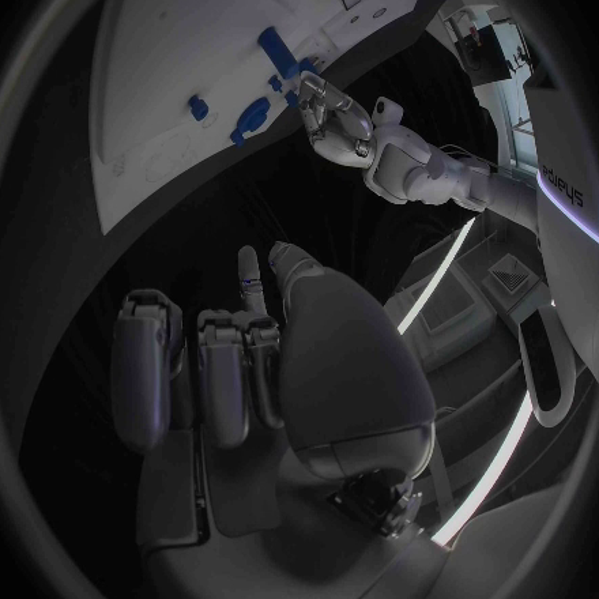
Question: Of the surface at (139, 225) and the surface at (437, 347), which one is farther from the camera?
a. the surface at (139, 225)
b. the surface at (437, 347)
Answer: b

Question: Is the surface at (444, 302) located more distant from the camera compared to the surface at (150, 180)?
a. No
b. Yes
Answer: b

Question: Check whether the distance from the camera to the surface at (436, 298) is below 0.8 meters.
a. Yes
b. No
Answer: b

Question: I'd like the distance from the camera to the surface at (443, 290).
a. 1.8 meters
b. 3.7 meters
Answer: a

